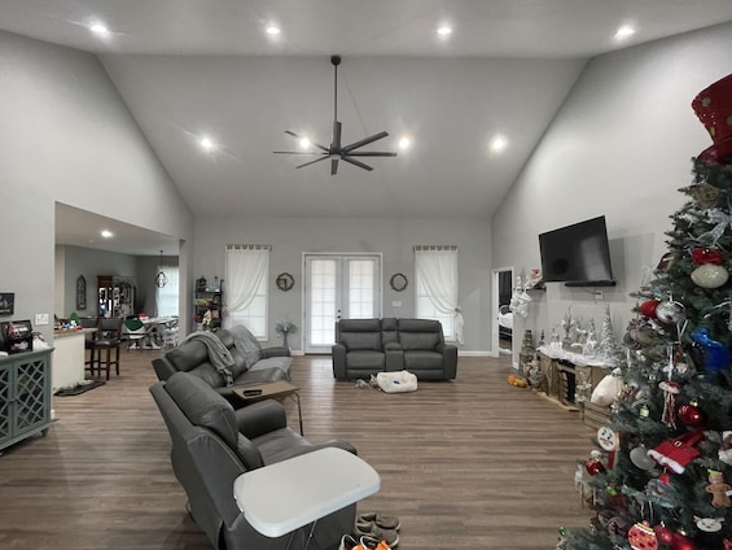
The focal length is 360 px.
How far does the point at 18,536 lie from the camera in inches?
75.6

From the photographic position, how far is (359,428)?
11.9 feet

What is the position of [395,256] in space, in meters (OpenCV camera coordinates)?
(0.64, -0.41, 7.95)

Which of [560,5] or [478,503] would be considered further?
[560,5]

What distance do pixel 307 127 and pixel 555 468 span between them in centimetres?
526

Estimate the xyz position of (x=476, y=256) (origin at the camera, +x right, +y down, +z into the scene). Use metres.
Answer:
(2.41, -0.40, 8.00)

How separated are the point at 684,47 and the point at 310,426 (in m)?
5.16

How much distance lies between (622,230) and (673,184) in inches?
27.5

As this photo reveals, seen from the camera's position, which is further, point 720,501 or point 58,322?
point 58,322

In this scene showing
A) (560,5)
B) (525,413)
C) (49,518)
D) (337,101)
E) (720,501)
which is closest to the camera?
(720,501)

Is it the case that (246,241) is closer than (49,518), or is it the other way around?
(49,518)

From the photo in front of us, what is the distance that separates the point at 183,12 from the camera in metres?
3.00

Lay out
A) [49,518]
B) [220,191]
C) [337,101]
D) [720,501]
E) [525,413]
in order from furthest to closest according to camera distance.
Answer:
[220,191], [337,101], [525,413], [49,518], [720,501]

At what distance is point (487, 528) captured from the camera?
2.12m

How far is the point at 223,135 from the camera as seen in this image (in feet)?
18.4

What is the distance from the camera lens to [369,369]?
5.67 meters

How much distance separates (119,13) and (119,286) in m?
8.86

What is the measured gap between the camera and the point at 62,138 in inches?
149

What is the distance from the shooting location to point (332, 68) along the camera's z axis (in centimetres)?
470

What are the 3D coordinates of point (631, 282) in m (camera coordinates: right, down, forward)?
(2.90, 0.08, 4.05)

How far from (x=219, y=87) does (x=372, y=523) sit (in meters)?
5.31

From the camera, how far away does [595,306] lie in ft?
15.0

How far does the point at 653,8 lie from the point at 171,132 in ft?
19.4
